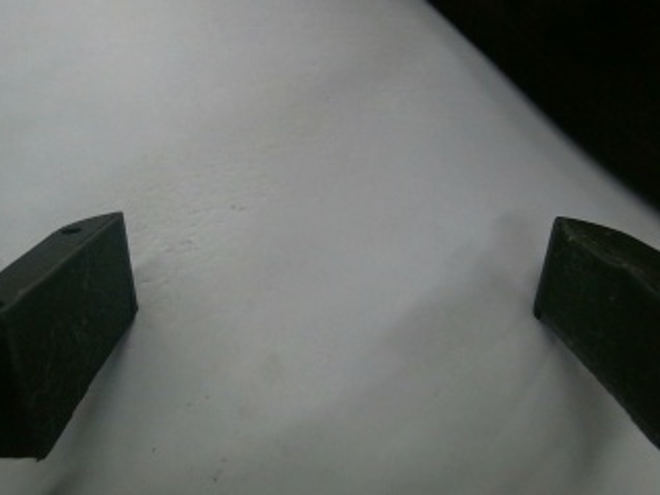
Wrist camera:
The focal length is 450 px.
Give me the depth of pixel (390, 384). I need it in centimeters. 9.3 cm.
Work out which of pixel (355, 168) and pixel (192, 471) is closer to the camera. Pixel (192, 471).
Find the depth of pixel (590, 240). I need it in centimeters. 7.9 cm.
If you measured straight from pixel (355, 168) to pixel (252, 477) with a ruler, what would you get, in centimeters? 7.5 cm.
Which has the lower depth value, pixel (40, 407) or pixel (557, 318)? Pixel (40, 407).
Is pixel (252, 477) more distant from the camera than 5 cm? Yep.
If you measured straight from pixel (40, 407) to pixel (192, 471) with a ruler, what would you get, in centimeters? 3.4 cm.
